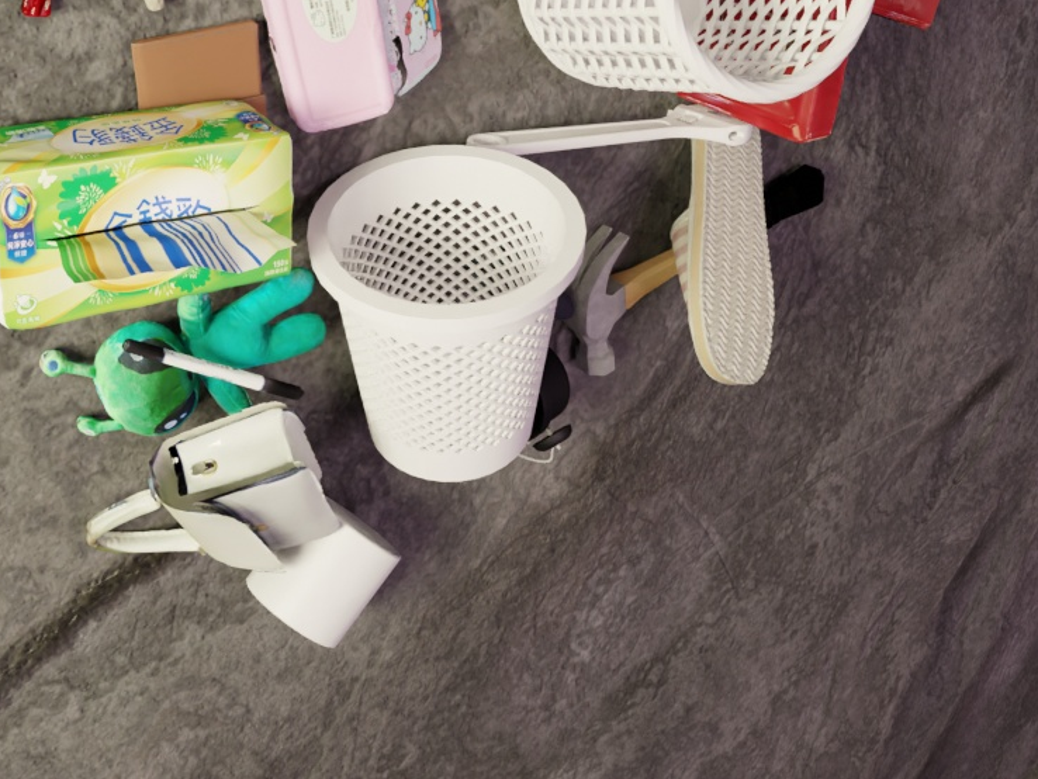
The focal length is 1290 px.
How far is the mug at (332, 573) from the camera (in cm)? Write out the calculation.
Endpoints: (361, 520), (282, 622)
True size ≈ 10.5 cm
Apparent size = sqrt((361 - 282)^2 + (622 - 520)^2) = 129 px
Depth = focal length * true size / apparent size = 1290 * 10.5 / 129 = 105.0 cm
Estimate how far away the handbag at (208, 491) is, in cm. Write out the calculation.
Endpoints: (85, 540), (314, 453)
True size ≈ 17.9 cm
Apparent size = sqrt((314 - 85)^2 + (540 - 453)^2) = 245 px
Depth = focal length * true size / apparent size = 1290 * 17.9 / 245 = 94.2 cm
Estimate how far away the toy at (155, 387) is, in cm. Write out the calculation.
Endpoints: (39, 366), (313, 283)
True size ≈ 20.1 cm
Apparent size = sqrt((313 - 39)^2 + (366 - 283)^2) = 286 px
Depth = focal length * true size / apparent size = 1290 * 20.1 / 286 = 90.7 cm
